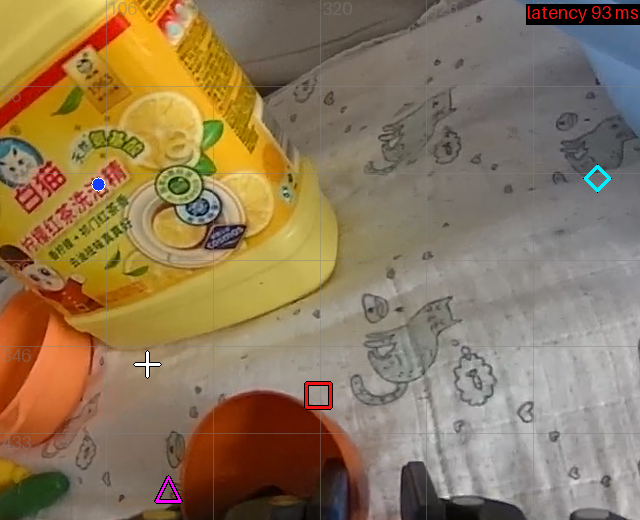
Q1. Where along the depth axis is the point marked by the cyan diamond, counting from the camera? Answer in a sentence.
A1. It's 8.2 inches away.

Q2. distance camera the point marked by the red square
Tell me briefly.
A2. Looks like 8.4 inches.

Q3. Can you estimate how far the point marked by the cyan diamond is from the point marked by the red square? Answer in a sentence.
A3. My estimate is 5.5 inches.

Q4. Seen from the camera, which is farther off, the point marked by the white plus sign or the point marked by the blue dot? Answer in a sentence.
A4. The point marked by the white plus sign is more distant.

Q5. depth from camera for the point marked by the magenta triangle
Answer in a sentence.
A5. I'd estimate 8.9 inches.

